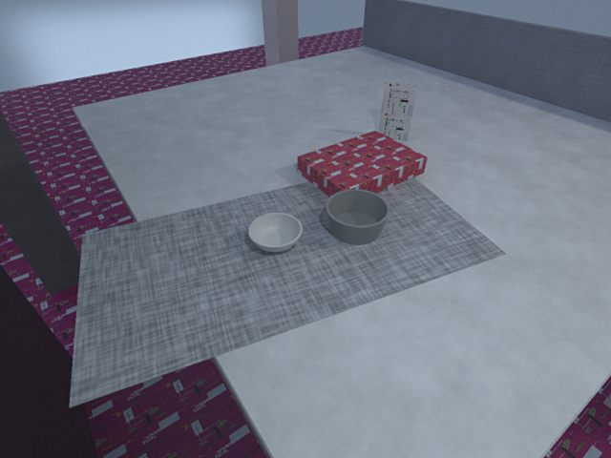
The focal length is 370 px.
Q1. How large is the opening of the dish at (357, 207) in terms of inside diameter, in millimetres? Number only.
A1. 90

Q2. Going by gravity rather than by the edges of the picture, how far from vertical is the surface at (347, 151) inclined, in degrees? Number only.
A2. 90

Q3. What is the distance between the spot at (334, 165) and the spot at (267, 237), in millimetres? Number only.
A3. 200

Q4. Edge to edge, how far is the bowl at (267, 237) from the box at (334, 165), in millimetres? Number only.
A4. 100

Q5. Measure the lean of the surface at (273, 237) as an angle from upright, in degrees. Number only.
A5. 88

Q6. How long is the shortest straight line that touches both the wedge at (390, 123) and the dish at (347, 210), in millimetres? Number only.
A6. 287

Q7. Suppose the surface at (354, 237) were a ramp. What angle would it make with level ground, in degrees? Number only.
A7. 77

